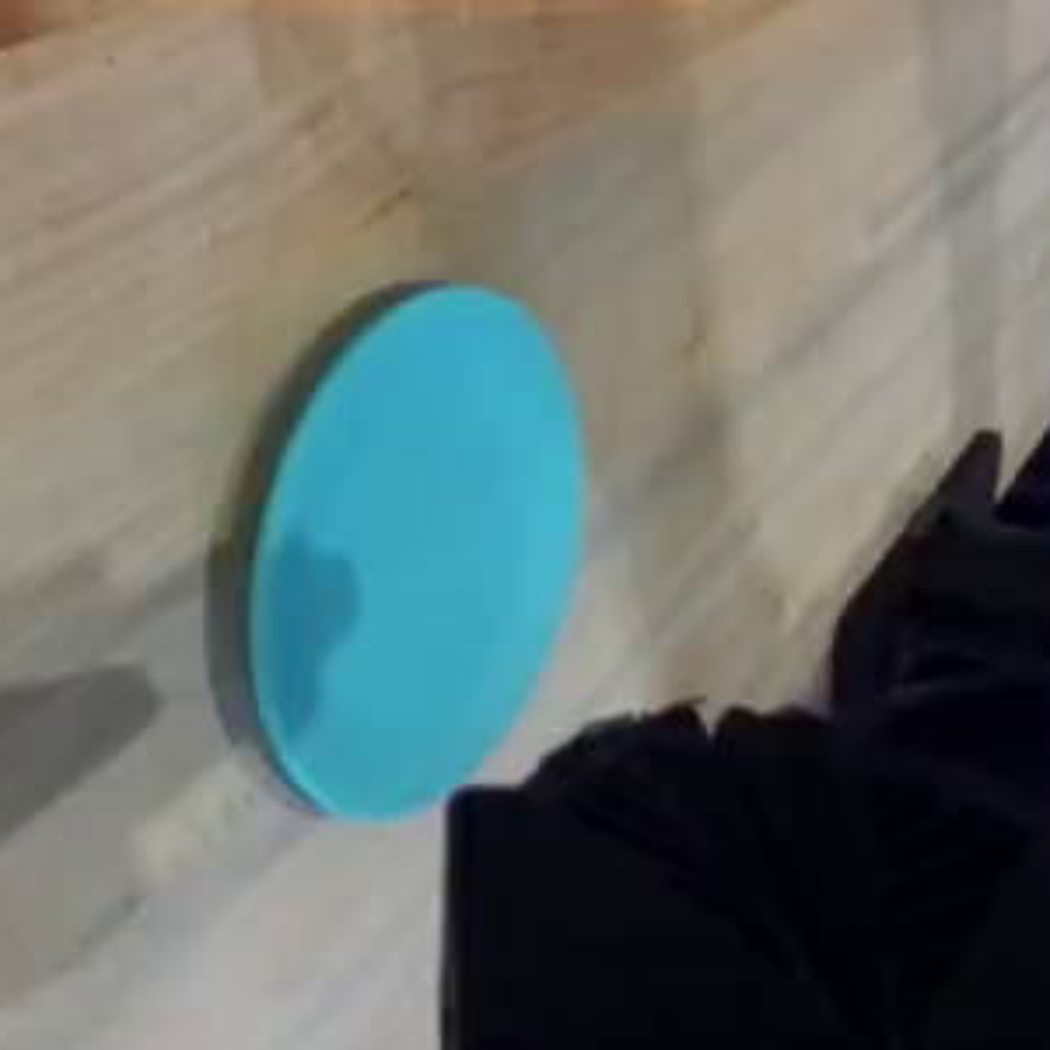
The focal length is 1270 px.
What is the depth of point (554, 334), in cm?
30.6
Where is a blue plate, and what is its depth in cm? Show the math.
Position in the image: (421, 512)
Opposite edges: (338, 812), (493, 296)
Apparent size = √((493 - 338)² + (812 - 296)²) = 539 px
True size ≈ 11.3 cm
Distance from the camera = focal length × true size / apparent size = 1270 × 11.3 / 539 = 26.6 cm
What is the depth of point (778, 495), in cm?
44.9
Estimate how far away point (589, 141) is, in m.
0.298
